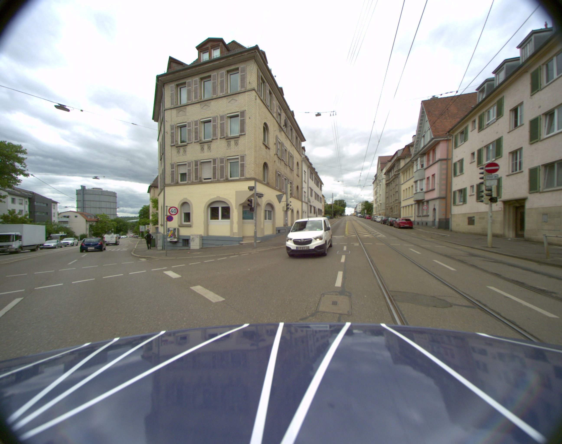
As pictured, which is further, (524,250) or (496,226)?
(496,226)

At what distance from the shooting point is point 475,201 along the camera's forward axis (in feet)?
56.0

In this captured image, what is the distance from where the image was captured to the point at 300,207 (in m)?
26.6

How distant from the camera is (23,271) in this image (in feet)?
32.0

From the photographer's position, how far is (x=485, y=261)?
26.3 ft

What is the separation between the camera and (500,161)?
46.7 ft

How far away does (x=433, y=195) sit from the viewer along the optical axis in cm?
2567

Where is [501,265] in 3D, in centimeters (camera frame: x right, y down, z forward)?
(819, 156, 737)

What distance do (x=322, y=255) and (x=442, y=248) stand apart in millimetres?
7941

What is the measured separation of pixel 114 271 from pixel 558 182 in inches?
885

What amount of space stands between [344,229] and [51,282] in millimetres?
27659

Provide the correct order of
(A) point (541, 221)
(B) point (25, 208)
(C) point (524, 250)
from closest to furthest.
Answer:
(C) point (524, 250) < (A) point (541, 221) < (B) point (25, 208)

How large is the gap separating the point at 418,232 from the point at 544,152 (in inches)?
502

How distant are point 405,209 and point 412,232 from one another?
1651 cm

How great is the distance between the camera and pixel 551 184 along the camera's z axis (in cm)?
1078

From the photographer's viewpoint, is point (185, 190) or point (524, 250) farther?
point (185, 190)

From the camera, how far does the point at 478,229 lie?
652 inches

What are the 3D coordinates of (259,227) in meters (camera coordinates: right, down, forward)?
(-1.68, 0.23, 14.62)

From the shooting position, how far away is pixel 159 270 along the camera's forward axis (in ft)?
27.2

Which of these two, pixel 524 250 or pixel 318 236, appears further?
pixel 524 250

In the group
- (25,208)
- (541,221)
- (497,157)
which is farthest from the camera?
(25,208)

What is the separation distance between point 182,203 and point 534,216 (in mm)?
22987

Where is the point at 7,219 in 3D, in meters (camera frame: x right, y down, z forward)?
(-58.28, -1.08, 41.83)
